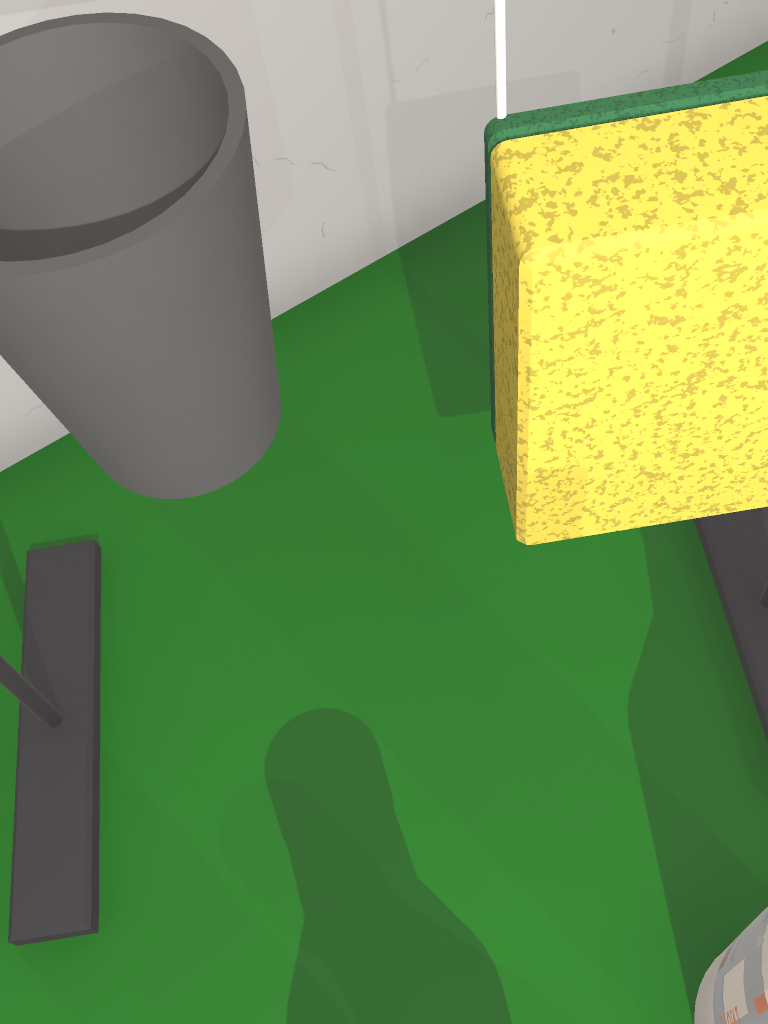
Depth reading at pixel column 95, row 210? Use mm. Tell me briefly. 231 mm.
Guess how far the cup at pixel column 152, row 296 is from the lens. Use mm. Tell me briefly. Depth: 181 mm.
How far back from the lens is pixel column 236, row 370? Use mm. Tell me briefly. Approximately 215 mm.
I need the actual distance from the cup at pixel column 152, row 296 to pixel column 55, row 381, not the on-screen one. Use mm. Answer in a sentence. It's about 31 mm.
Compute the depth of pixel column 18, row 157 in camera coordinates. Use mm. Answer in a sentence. Pixel column 18, row 157 sits about 214 mm away.
